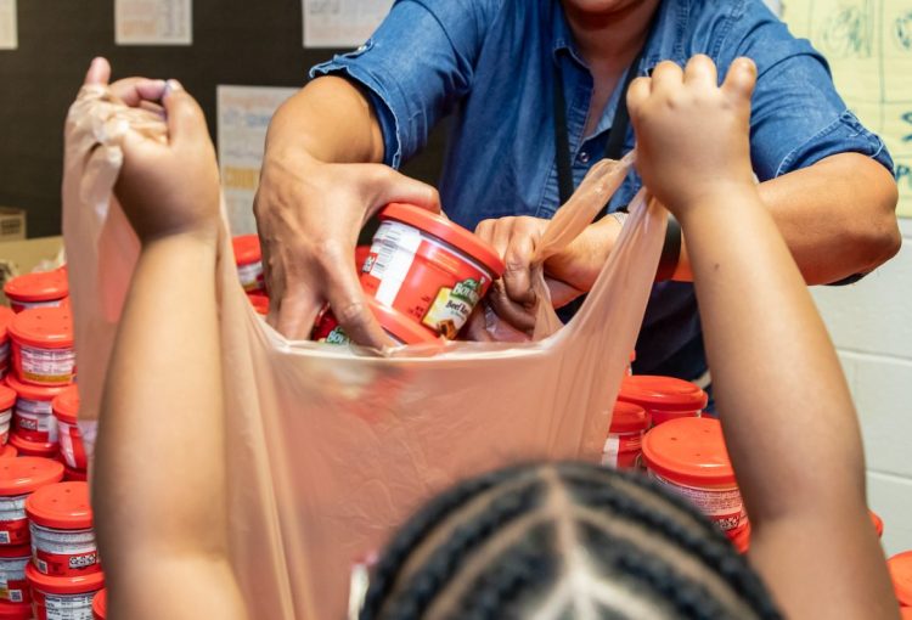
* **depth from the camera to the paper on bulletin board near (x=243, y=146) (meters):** 2.7
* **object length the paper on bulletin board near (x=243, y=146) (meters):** 0.3
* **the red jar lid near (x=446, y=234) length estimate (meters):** 0.1
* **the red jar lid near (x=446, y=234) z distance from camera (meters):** 1.1
